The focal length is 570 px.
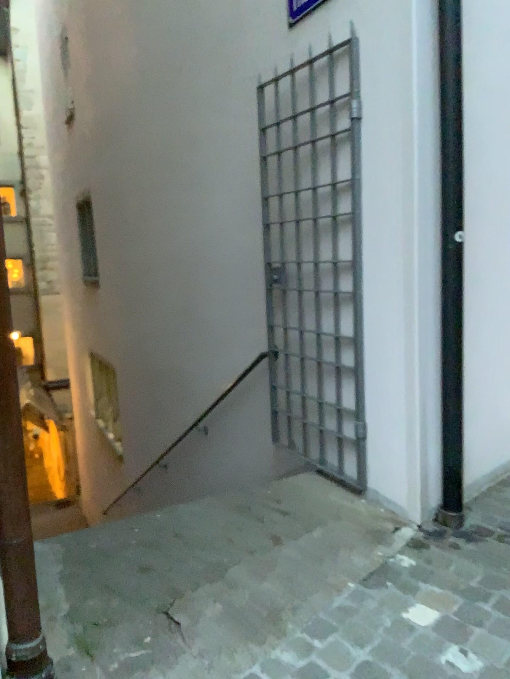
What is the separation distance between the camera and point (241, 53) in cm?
369

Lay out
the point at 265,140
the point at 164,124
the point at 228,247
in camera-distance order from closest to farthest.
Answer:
the point at 265,140 < the point at 228,247 < the point at 164,124

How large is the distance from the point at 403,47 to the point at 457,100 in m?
0.30

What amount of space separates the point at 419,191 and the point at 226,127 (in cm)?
213

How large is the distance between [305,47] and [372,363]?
1.66m

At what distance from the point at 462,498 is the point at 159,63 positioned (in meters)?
4.25

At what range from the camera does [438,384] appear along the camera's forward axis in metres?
2.35

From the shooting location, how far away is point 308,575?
2150 mm

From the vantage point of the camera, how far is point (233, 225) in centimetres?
406

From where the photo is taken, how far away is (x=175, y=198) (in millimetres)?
4934

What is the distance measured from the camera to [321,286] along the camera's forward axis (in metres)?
3.03

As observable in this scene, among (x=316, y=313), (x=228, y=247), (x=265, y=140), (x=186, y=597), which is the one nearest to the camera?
(x=186, y=597)

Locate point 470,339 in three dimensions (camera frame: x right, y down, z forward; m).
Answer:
(0.97, 0.03, 2.57)

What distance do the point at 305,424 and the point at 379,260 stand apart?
1195mm

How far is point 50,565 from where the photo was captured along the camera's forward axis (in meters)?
2.27

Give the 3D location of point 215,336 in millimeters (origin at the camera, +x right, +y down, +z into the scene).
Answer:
(-314, 39, 4617)

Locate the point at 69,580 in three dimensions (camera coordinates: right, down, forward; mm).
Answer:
(-700, 944, 2160)

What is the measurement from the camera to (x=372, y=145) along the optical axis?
2512 millimetres

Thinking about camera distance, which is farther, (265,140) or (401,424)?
(265,140)

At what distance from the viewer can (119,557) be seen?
7.64ft

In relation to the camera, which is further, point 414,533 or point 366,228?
point 366,228

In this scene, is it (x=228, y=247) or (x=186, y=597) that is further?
(x=228, y=247)

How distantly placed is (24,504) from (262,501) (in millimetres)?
1696
